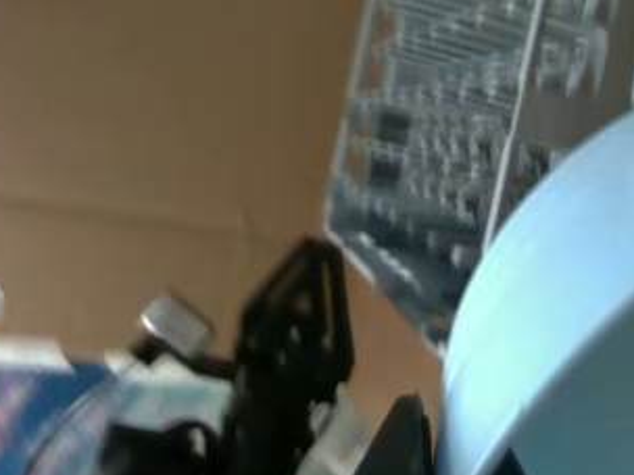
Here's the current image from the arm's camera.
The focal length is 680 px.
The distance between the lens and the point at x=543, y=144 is 35.4 cm.
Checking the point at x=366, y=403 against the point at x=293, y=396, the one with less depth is the point at x=293, y=396.
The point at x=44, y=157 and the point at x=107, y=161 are 7.6 cm apart.
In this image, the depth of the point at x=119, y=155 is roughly 97.0 cm.
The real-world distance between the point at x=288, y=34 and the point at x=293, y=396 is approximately 65.5 cm.
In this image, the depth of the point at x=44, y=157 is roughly 95.9 cm.
